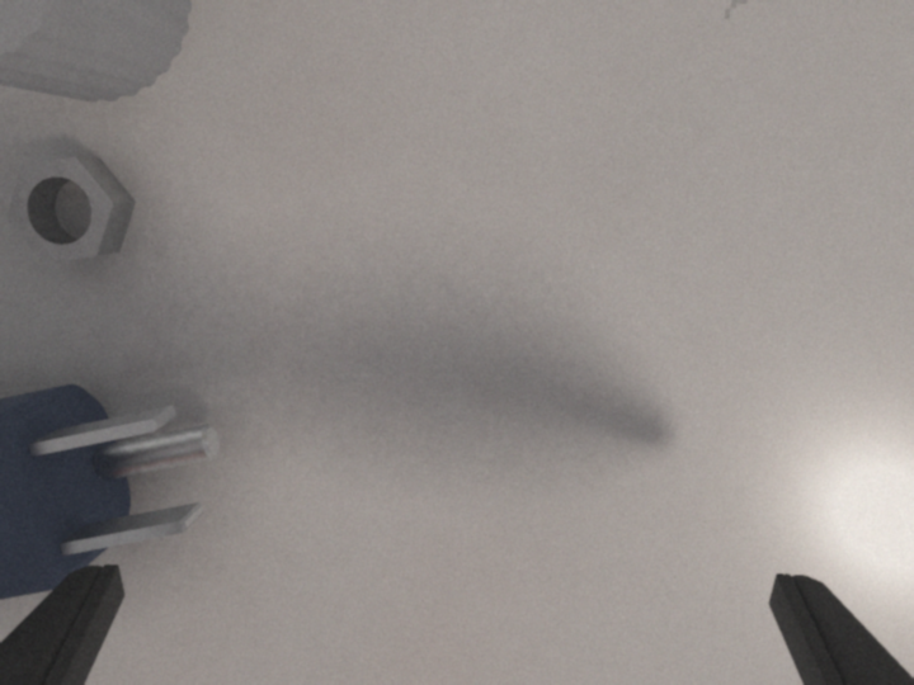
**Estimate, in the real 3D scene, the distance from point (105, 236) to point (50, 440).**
2.8 cm

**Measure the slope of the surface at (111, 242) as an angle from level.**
90°

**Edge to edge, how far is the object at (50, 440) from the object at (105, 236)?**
1.6 cm

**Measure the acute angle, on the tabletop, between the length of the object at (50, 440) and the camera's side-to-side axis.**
13°

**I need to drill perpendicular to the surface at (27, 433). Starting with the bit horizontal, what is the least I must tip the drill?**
0°

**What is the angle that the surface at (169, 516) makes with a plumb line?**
0°

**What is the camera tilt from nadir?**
11°

